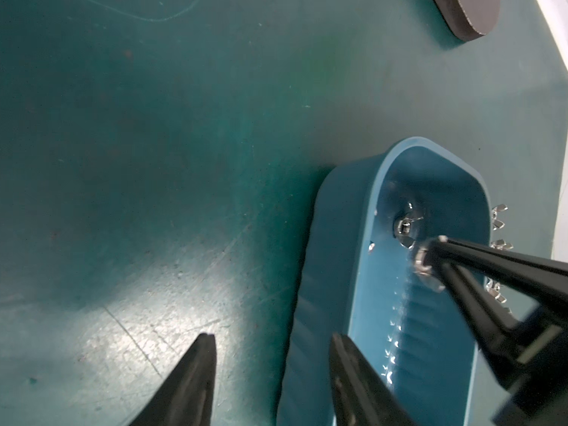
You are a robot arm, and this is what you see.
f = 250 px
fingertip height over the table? The drop is 75mm.
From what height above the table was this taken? The camera is at 154mm.
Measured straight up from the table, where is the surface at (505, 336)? It's 104mm up.
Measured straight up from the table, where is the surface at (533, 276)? Its height is 110mm.
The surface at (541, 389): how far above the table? It's 121mm up.
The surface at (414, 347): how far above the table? Its height is 18mm.
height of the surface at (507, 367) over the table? Its height is 108mm.
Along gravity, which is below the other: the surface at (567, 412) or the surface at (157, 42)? The surface at (157, 42) is lower.
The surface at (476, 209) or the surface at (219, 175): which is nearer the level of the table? The surface at (219, 175) is lower.
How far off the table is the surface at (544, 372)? Its height is 121mm.
